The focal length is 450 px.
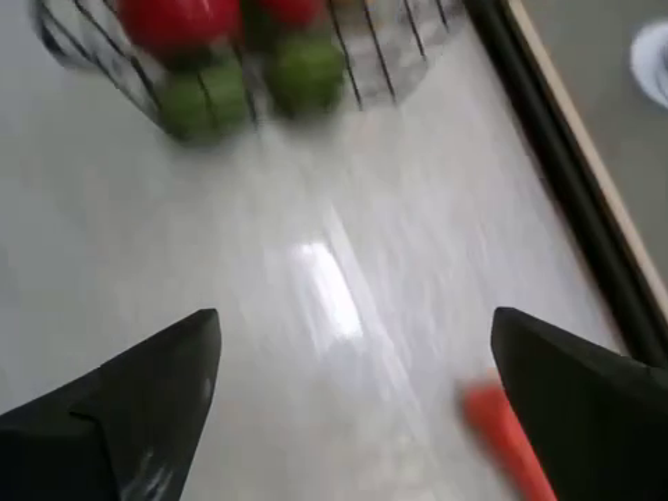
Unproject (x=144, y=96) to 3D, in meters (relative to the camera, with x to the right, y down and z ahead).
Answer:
(-0.128, -0.104, 0.300)

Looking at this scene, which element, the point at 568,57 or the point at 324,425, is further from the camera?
the point at 568,57

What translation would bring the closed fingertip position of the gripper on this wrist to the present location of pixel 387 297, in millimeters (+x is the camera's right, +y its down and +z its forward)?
(28, 10, 178)

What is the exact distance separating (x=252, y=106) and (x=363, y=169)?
0.09 metres

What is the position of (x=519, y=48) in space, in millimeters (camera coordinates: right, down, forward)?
(131, -143, 326)

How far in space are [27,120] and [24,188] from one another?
48 mm

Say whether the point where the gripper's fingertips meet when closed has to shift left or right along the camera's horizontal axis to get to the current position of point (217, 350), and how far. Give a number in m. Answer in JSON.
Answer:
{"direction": "left", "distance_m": 0.032}

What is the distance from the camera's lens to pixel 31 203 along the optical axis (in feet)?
0.91

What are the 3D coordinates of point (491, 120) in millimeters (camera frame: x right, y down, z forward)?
(110, -91, 323)

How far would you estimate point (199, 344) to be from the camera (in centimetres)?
8.9

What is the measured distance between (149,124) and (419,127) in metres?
0.18

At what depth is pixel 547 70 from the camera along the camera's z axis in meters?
0.32

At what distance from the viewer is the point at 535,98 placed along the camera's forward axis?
0.32 meters

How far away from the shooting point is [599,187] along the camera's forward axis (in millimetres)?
305

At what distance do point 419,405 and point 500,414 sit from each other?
0.148 feet

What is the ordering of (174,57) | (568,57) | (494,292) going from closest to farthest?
(174,57)
(494,292)
(568,57)

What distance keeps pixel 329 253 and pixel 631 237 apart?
19.6 centimetres

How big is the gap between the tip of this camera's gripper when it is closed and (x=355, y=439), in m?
0.18

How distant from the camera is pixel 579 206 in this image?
1.012 ft

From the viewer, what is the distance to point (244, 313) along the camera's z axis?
275 millimetres

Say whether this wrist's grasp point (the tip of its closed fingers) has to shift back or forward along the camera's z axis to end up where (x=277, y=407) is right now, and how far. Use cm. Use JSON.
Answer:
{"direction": "forward", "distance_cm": 15.5}

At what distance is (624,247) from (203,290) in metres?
0.27

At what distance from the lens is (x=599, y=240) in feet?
1.00

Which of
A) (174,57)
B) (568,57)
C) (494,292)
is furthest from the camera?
(568,57)

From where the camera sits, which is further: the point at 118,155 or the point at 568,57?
the point at 568,57

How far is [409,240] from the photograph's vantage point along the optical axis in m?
0.30
